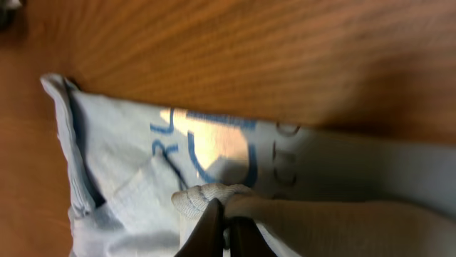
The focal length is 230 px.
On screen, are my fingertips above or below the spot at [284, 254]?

Above

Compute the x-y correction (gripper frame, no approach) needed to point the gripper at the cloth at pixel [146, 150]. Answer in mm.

Left by 71 mm and down by 31 mm

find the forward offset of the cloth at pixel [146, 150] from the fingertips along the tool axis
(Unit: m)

0.104 m

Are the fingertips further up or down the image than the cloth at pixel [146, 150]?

Down

